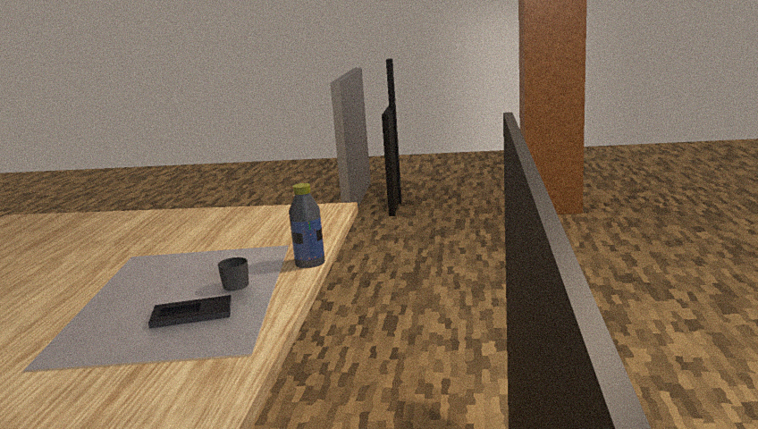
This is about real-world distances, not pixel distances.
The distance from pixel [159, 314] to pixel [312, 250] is 28.2 cm.
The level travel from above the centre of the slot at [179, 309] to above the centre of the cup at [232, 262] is 12.2 cm.
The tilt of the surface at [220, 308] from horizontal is 2 deg.
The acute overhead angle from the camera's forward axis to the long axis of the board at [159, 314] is 81 deg.
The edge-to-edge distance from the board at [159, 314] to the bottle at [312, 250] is 15.9 cm.
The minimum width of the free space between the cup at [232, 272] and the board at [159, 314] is 3.6 cm.
